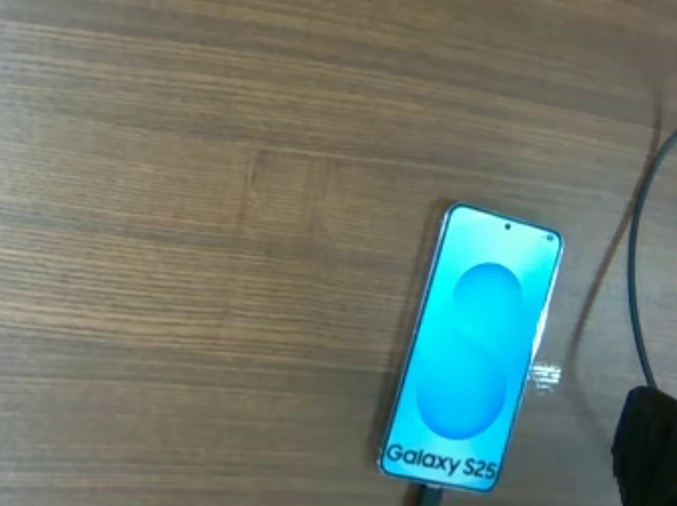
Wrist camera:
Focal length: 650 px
> What is the true length of the phone located at [493, 273], not its size in pixels? Use a full sentence.
Taking its longest dimension, the phone located at [493, 273] measures about 14.5 cm.
> Compute the depth of the phone located at [493, 273] in camera coordinates. Use a full sentence.
As far as I can tell, the phone located at [493, 273] is 34.1 cm from the camera.
